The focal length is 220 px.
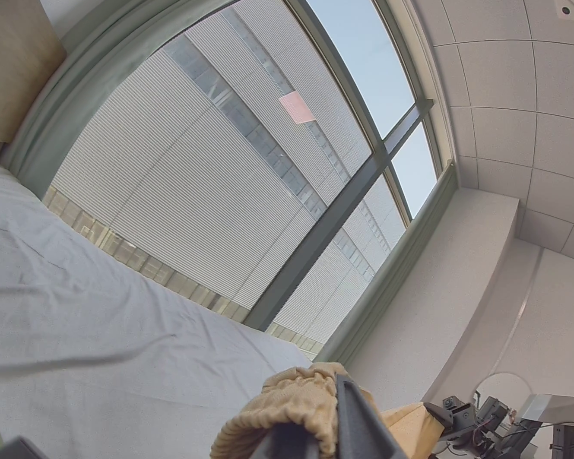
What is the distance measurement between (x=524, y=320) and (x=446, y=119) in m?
2.372

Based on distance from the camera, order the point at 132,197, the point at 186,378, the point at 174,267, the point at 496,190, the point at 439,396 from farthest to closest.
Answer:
the point at 496,190, the point at 439,396, the point at 174,267, the point at 132,197, the point at 186,378

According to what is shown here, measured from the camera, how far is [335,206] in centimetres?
159.6

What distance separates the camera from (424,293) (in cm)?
182.0

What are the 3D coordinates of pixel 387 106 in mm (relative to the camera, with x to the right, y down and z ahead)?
(827, -1101, 1713)

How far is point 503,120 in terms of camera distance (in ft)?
4.393

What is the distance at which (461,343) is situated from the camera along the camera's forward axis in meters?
1.475

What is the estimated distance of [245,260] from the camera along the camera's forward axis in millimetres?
1367

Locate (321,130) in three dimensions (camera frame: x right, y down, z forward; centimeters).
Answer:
(21.2, -66.6, 144.3)

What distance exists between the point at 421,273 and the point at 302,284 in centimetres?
130.2

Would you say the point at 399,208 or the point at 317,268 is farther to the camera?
the point at 399,208

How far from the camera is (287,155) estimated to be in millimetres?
1363

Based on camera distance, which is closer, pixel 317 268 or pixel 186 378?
pixel 186 378

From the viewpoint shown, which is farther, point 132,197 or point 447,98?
point 447,98

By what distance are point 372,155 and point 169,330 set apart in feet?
5.849

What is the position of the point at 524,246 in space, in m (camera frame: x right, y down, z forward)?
(3.043, 0.103, 1.910)

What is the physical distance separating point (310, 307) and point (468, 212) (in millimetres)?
2063

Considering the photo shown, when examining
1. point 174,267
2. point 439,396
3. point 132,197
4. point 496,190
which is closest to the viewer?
point 132,197

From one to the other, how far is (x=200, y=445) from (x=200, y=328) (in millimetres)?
554

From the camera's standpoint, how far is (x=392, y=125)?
5.873ft

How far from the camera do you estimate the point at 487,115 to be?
144.6 centimetres

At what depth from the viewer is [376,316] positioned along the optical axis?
186.2 centimetres

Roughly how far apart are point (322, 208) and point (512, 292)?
2.504m
